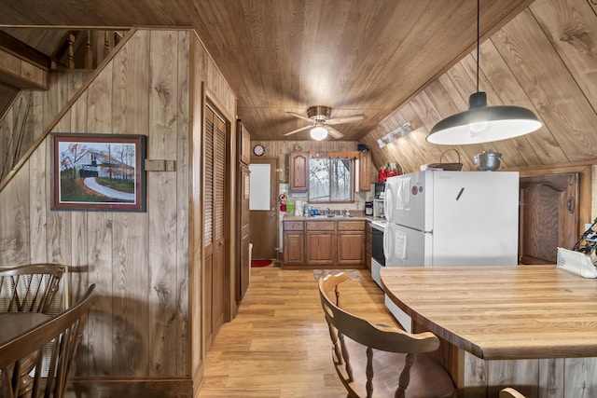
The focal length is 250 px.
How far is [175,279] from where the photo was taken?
168 centimetres

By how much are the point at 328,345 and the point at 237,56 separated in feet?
8.56

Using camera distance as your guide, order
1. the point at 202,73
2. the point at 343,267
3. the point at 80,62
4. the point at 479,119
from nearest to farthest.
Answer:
the point at 479,119 → the point at 202,73 → the point at 80,62 → the point at 343,267

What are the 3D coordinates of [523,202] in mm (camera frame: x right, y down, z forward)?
(2038, 34, 2238)

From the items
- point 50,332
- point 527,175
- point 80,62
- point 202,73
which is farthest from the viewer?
point 80,62

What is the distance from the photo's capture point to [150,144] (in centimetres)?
166

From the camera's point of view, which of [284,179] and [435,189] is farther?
[284,179]

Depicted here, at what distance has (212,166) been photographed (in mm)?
2217

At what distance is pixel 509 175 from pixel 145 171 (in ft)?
9.36

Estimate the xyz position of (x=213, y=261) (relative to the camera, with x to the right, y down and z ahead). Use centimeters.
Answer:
(-77, 57, 224)

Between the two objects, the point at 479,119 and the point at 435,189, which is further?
the point at 435,189

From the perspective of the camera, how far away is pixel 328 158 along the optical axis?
500 cm

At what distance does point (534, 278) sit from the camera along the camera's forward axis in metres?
1.37

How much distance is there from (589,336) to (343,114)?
3.10 meters

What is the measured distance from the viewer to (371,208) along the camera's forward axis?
4.98m

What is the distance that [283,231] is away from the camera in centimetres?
450

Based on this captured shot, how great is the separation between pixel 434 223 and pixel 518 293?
0.97 metres

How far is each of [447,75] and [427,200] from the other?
3.74ft

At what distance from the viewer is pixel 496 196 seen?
6.88 feet

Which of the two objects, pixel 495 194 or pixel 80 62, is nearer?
pixel 495 194

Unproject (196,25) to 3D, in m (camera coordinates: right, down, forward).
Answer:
(-0.68, -1.16, 1.66)

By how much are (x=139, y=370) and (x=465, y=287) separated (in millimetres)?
2064

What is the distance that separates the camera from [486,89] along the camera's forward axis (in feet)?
6.37
